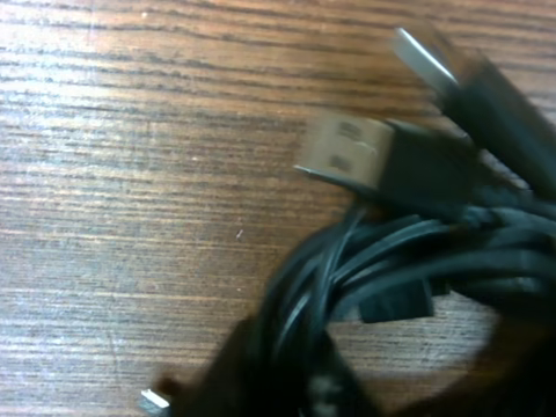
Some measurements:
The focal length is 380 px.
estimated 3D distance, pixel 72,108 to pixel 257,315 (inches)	2.5
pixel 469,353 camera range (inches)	3.9
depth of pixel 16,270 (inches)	3.6
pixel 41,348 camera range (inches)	3.8
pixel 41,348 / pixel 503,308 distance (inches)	4.6
